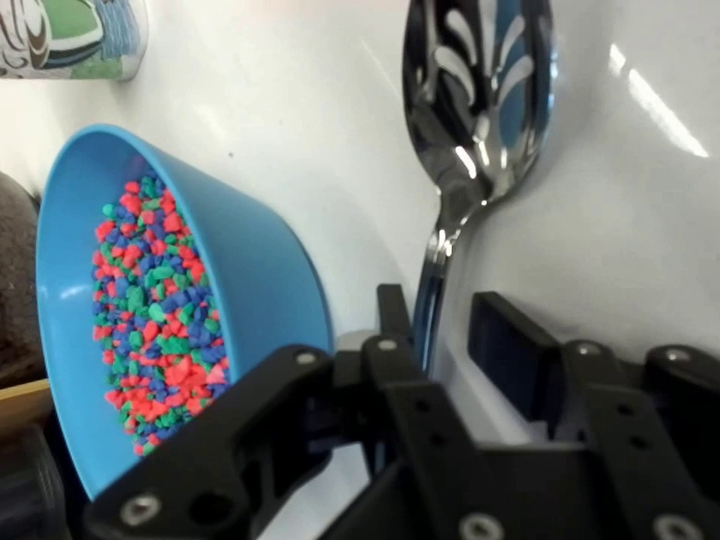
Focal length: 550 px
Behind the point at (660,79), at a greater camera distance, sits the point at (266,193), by 109 mm.
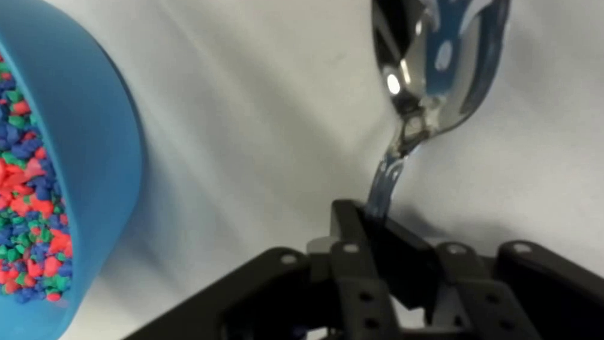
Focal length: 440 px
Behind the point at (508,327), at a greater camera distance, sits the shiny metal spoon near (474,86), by 41 mm.
